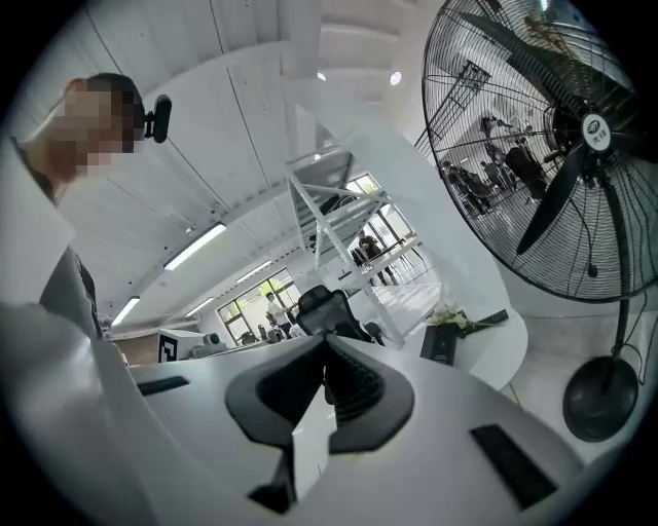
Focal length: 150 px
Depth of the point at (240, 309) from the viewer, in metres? 4.355 m
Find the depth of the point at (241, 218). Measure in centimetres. 229.8 cm
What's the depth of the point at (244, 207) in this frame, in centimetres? 228.5 cm
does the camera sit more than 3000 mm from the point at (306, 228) No
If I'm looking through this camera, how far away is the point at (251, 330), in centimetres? 428.6 cm
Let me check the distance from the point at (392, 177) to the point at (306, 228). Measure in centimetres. 128.3 cm
